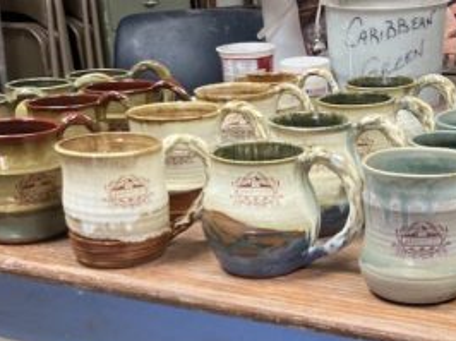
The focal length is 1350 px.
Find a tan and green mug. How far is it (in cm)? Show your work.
Pixel: (119, 197)
Endpoints: (119, 266), (120, 132)
Span in pixels = √((120 − 119)² + (266 − 132)²) = 134 px
Actual span ≈ 9.9 cm
Distance from the camera = focal length × actual span ÷ span in pixels = 1350 × 9.9 ÷ 134 = 99.7 cm
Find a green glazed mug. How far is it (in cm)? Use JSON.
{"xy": [436, 221], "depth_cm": 93.1}
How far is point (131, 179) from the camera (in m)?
0.99
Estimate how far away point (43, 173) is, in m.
1.05
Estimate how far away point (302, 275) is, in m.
1.01
